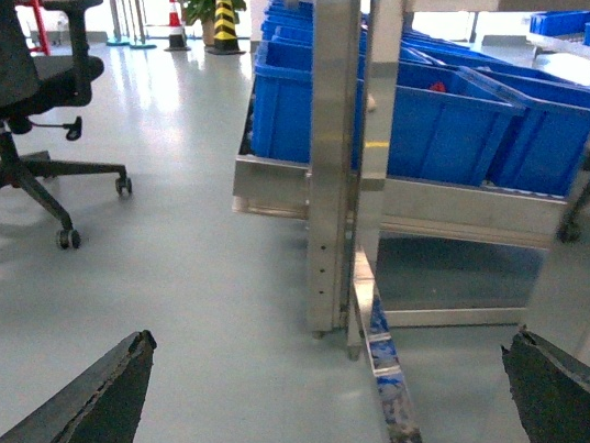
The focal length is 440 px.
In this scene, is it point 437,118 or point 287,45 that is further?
point 287,45

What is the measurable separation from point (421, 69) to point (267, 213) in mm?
542

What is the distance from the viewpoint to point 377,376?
55.8 centimetres

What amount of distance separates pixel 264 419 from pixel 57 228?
933 mm

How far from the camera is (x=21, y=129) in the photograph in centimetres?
134.4

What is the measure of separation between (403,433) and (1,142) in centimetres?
135.6

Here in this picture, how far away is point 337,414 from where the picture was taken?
74.0cm

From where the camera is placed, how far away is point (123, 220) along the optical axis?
4.425 feet

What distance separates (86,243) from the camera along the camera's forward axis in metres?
1.226

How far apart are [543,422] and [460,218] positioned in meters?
0.813

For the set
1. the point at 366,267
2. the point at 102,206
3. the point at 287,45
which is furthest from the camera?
the point at 102,206

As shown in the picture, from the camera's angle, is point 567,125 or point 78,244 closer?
point 567,125

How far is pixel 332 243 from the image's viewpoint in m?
0.779

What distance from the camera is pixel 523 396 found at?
0.092 metres

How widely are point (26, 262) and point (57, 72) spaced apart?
51.7 cm

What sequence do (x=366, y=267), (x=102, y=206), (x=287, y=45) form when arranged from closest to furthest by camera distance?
1. (x=366, y=267)
2. (x=287, y=45)
3. (x=102, y=206)

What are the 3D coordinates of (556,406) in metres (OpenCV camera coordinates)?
(0.049, 0.035, 0.082)

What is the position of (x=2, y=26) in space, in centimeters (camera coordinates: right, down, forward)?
(-67.1, -44.6, 101.4)

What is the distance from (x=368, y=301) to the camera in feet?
2.288

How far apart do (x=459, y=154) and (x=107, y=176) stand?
51.74 inches

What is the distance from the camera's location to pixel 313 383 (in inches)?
31.51

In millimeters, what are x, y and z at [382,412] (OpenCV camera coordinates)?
(103, 225, 506)

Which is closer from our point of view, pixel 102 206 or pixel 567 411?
pixel 567 411
